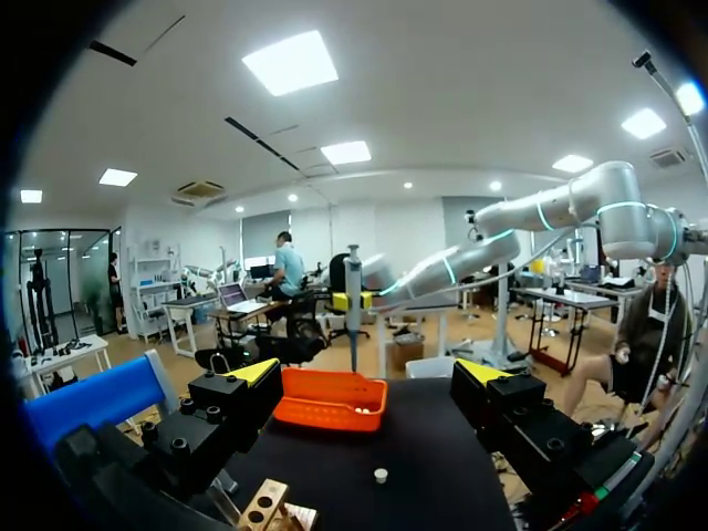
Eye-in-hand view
**what is distance of point x=190, y=262 to the camera**
4.21 m

**Out of point x=363, y=187 and point x=530, y=363, which is closer in?**
Point x=530, y=363

**Camera distance of point x=278, y=323?**
2.64 m

**Depth estimate for point x=548, y=235, please.**
4.39 m

**i need the depth for point x=418, y=232**
5.10 m

**does point x=414, y=133 sit further than 1 m away from the lens
Write 1 for yes and 0 for no.**
1

**Work out how far point x=363, y=187 is from point x=530, y=363.**
3.94 m

